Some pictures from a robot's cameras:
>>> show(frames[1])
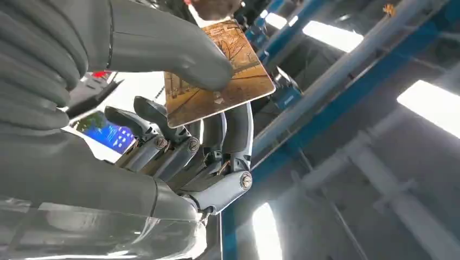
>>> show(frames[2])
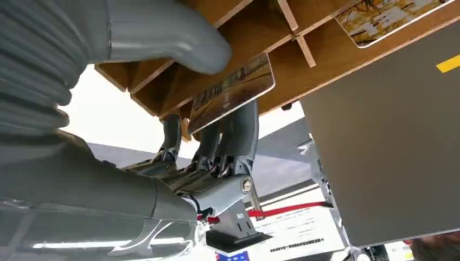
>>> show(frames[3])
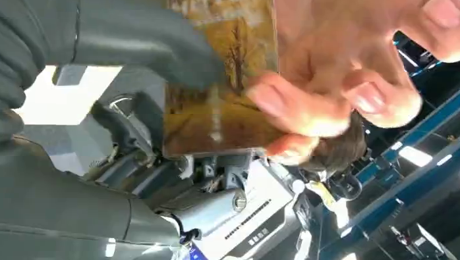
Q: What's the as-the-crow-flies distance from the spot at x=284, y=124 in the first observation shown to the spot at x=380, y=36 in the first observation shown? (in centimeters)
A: Roughly 130 cm in a straight line.
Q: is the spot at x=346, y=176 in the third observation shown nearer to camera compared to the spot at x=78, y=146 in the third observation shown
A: No
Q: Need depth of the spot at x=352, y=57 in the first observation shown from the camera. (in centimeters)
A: It's about 246 cm away.
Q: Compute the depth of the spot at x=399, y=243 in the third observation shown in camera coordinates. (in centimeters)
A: 193 cm, roughly.
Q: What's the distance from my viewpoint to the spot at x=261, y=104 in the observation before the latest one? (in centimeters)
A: Approximately 15 cm.
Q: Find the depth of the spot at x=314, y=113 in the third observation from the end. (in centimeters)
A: Depth: 272 cm.
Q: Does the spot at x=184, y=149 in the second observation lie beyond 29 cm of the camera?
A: Yes
